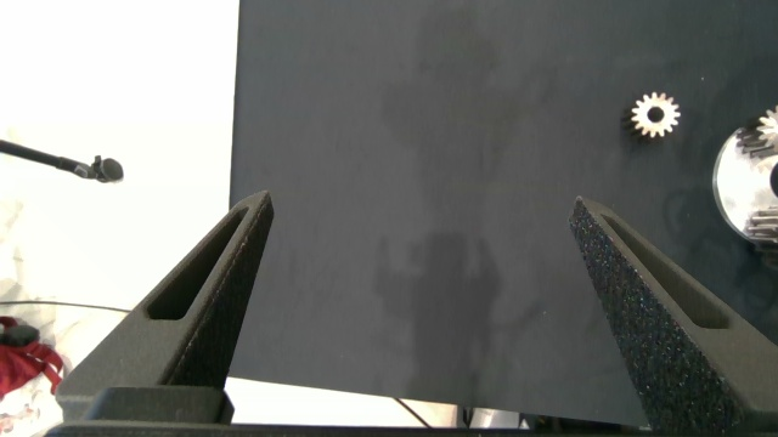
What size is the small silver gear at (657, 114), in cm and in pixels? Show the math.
Real size ≈ 4.0 cm
Edge pixels: (633, 120), (676, 110)
Size in the image = √((676 − 633)² + (120 − 110)²) = 44 px
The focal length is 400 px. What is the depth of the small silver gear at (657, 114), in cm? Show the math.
Depth = focal length × real size ÷ size in the image = 400 × 4.0 ÷ 44 = 36.4 cm
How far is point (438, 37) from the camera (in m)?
0.424
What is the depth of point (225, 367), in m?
0.088
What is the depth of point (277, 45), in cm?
45.0
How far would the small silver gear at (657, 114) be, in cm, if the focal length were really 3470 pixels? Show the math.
Depth = focal length × real size ÷ size in the image = 3470 × 4.0 ÷ 44 = 315.5 cm
